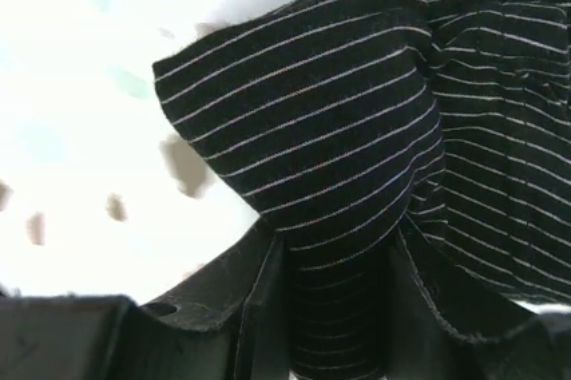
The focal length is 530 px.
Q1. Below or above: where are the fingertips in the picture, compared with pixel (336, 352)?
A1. above

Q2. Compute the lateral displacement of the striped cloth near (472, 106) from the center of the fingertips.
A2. right by 3.4 cm

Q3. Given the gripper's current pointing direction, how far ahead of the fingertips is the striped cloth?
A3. about 1.1 cm

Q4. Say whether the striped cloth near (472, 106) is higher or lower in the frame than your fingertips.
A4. higher

